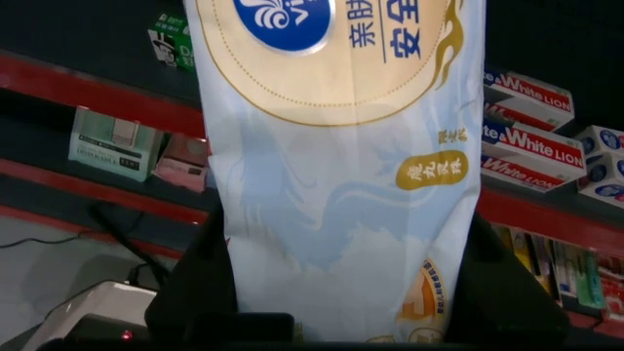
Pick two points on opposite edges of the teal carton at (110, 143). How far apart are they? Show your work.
True size: about 17.9 cm
Endpoints: (72, 133), (156, 157)
Apparent size = sqrt((156 - 72)^2 + (157 - 133)^2) = 87 px
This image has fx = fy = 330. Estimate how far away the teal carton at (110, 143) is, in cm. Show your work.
Distance from the camera = focal length * true size / apparent size = 330 * 17.9 / 87 = 67.9 cm
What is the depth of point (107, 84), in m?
0.351
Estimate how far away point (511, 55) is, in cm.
45.0
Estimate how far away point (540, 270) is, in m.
0.732
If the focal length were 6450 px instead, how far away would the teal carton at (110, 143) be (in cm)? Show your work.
Distance from the camera = focal length * true size / apparent size = 6450 * 17.9 / 87 = 1327.1 cm
